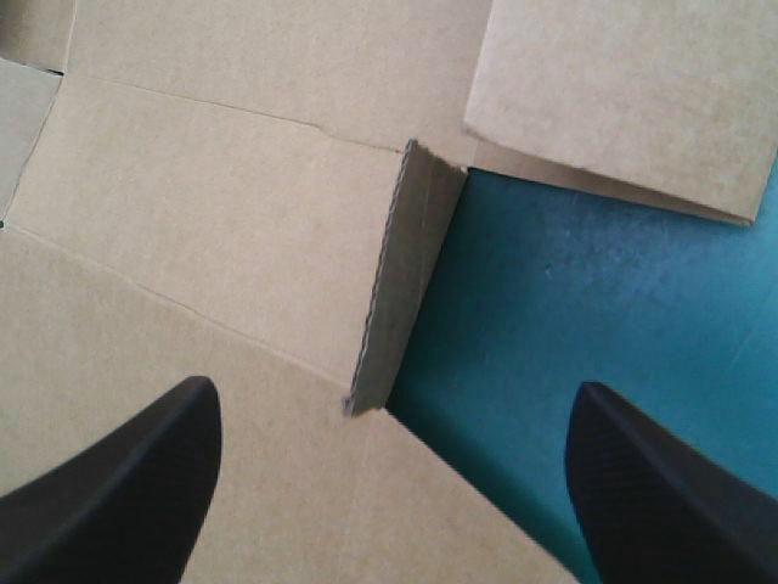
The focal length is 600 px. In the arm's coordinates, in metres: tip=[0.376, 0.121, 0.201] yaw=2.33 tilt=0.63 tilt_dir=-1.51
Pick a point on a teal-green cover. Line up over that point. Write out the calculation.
Teal-green cover: at (584, 305)
Where the gripper would land: (544, 359)
Offset right in the picture: about 0.014 m
Offset up in the picture: about 0.021 m
Picture right, in the arm's axes = (cos(yaw), sin(yaw)) = (cos(2.33), sin(2.33)) = (-0.688, 0.725)
Picture up, in the arm's axes = (-sin(yaw), cos(yaw)) = (-0.725, -0.688)
Move = offset right * picture right + offset up * picture up = 0.014 * (-0.688, 0.725) + 0.021 * (-0.725, -0.688) = (-0.025, -0.004) m
Target = tip + move = (0.376, 0.121) + (-0.025, -0.004) = (0.351, 0.117) m
Distance to move = sqrt((-0.025)^2 + (-0.004)^2) = 0.025 m
Lined up to begin with (within 0.02 m)? 0.025 >= 0.02, so no
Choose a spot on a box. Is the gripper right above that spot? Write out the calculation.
Box: at (219, 207)
Where the gripper would land: (544, 359)
Offset right in the picture: about -0.165 m
Offset up in the picture: about 0.064 m
Picture right, in the arm's axes = (cos(yaw), sin(yaw)) = (cos(2.33), sin(2.33)) = (-0.688, 0.725)
Picture up, in the arm's axes = (-sin(yaw), cos(yaw)) = (-0.725, -0.688)
Move = offset right * picture right + offset up * picture up = -0.165 * (-0.688, 0.725) + 0.064 * (-0.725, -0.688) = (0.067, -0.164) m
Target = tip + move = (0.376, 0.121) + (0.067, -0.164) = (0.443, -0.043) m
Distance to move = sqrt(0.067^2 + (-0.164)^2) = 0.177 m
Lined up (within 0.02 m)? 0.177 >= 0.02, so no
